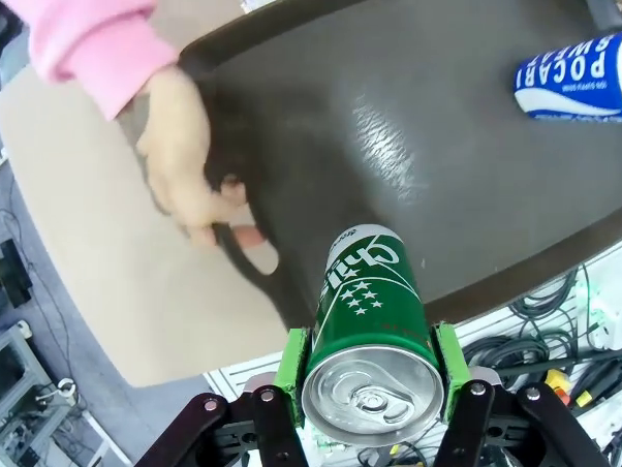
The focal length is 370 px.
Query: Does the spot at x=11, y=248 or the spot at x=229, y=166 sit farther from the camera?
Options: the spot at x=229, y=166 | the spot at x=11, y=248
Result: the spot at x=11, y=248
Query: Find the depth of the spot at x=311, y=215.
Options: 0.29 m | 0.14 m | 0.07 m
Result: 0.29 m
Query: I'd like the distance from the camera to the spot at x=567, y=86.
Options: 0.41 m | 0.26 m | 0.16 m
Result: 0.16 m
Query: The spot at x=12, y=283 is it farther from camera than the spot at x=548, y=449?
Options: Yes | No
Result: Yes
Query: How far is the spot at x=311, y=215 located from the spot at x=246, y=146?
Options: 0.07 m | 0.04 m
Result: 0.07 m
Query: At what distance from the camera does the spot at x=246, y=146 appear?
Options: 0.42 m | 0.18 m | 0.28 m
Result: 0.28 m
